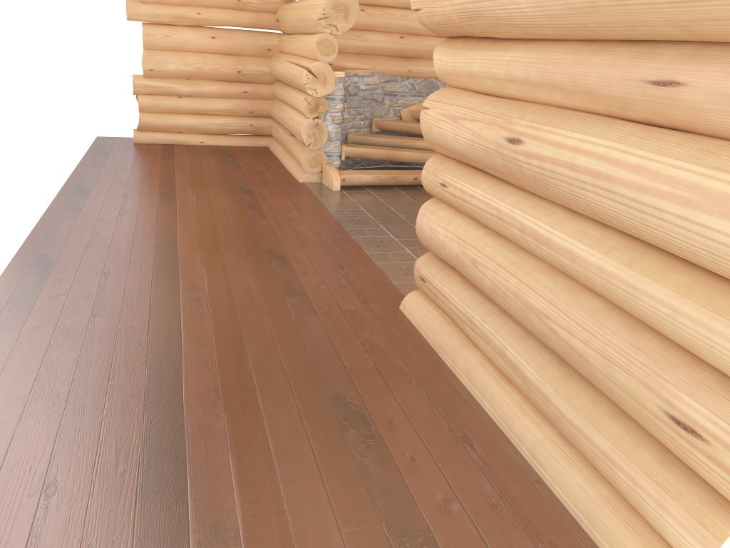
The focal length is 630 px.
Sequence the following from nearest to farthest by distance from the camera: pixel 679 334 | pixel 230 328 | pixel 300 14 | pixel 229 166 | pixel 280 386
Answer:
pixel 679 334 → pixel 280 386 → pixel 230 328 → pixel 300 14 → pixel 229 166

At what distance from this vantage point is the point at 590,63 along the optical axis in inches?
111

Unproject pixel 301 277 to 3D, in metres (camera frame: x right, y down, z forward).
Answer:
(-0.53, 0.03, 5.31)

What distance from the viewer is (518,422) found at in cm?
324

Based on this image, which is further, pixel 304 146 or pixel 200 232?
pixel 304 146

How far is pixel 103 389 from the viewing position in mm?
3449

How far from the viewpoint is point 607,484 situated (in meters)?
2.73

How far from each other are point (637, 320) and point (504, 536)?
1.04m

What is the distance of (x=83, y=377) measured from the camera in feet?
11.7

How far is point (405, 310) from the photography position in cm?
471

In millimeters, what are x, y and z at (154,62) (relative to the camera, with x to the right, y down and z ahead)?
(-3517, -3529, 10555)

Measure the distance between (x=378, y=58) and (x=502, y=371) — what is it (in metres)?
7.43

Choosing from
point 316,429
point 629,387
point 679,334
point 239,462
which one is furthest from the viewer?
point 316,429

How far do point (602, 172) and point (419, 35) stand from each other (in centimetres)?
802

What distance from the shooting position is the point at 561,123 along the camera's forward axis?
9.69ft

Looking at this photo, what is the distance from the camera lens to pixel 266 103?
1136cm

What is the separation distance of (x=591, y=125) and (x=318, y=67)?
6152mm

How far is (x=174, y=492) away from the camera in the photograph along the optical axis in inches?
107

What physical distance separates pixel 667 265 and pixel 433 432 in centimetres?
146

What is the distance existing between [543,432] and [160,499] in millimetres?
1804

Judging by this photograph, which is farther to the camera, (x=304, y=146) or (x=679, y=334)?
(x=304, y=146)

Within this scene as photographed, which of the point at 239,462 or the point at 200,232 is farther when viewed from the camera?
the point at 200,232

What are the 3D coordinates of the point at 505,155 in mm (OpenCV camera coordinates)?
(736, -624, 3324)
